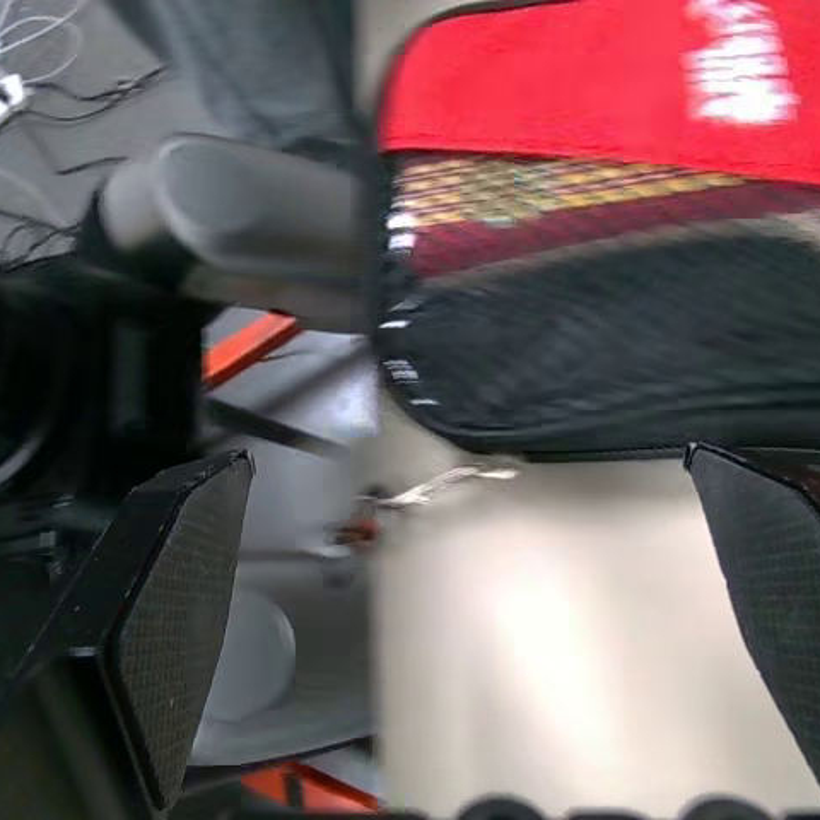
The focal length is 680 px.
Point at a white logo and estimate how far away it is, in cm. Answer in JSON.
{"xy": [740, 81], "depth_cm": 15.6}
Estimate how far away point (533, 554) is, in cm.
15.5
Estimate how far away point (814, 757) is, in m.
0.074
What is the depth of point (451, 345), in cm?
16.1
